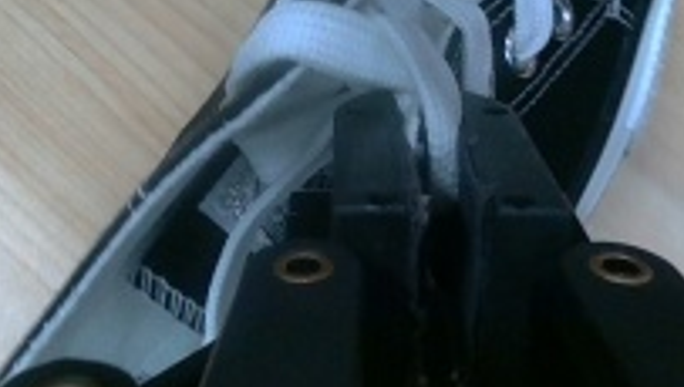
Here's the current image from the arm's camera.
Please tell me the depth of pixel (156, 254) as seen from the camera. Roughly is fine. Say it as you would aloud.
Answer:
Thirteen centimetres.
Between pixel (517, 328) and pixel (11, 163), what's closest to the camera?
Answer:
Pixel (517, 328).
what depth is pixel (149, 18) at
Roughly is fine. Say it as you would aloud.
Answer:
Nineteen centimetres.
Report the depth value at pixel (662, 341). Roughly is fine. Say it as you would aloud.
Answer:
Six centimetres.
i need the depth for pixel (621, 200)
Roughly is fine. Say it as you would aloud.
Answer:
Nineteen centimetres.
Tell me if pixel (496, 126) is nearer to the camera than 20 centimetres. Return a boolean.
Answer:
True
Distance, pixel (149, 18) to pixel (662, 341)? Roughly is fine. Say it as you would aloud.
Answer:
Sixteen centimetres.
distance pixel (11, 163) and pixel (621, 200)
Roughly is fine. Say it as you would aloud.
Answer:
Fifteen centimetres.
